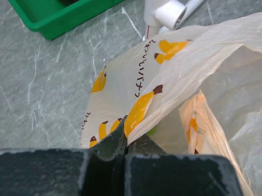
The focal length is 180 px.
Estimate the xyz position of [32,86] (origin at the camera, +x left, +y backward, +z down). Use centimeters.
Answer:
(20.4, -37.5, -2.4)

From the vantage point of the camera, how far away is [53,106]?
0.36m

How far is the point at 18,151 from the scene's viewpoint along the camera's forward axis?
1.38 inches

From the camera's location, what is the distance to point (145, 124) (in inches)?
4.04

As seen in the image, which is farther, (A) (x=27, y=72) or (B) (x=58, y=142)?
(A) (x=27, y=72)

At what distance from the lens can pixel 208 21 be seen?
1.381 feet

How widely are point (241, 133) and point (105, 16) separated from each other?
1.221 ft

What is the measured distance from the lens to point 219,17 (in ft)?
1.39

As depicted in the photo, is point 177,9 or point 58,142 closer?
point 177,9

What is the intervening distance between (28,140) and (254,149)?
14.97 inches

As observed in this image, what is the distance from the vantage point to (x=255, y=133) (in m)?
0.22

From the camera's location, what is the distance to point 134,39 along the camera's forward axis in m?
0.41

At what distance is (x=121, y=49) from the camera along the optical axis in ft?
1.31

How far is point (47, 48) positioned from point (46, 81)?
7.8cm

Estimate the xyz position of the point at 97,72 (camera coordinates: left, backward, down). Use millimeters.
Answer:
(70, -384, -56)

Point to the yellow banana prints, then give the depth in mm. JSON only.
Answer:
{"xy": [138, 110], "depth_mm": 113}

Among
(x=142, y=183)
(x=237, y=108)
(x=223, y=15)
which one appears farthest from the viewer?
(x=223, y=15)

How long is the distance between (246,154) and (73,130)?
294 millimetres

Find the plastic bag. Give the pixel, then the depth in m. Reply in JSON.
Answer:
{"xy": [253, 102], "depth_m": 0.230}
